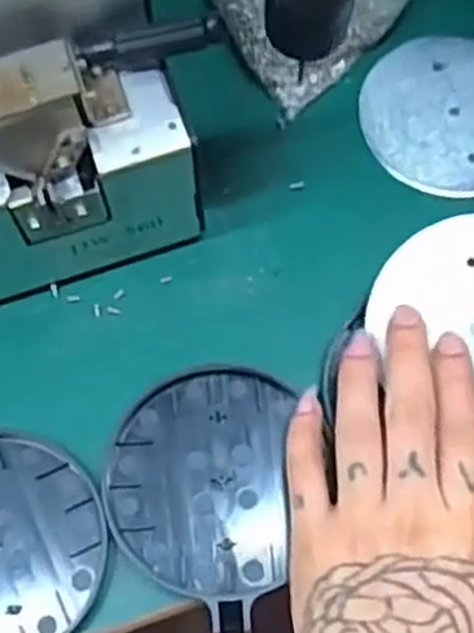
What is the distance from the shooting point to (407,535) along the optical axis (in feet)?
1.02

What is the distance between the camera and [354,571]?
30.9 cm

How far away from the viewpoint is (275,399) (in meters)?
0.37

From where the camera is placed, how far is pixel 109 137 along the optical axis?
0.34 meters

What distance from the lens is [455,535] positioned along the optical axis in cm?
30.9

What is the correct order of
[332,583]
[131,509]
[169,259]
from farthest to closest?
[169,259] > [131,509] > [332,583]

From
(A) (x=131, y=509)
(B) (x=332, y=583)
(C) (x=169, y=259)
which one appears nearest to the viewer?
(B) (x=332, y=583)

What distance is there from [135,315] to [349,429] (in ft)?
0.38

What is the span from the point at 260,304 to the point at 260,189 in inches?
2.40

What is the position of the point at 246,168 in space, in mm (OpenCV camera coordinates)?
(5, -72, 420)

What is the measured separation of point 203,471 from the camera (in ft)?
1.19

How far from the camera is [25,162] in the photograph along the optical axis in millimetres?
327

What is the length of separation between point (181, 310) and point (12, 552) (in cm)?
13.2

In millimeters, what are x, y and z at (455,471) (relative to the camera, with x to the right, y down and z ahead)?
(84, 60, 321)

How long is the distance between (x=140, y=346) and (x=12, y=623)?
132mm

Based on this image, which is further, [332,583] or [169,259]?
[169,259]

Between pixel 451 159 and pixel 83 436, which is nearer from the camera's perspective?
pixel 83 436

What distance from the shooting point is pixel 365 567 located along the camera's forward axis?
30.9 centimetres

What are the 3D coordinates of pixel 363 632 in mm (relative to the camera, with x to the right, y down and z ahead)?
(46, 116, 299)

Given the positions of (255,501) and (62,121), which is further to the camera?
(255,501)

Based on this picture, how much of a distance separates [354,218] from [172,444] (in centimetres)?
14.3

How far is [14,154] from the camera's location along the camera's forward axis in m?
0.32

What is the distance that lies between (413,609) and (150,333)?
168 millimetres
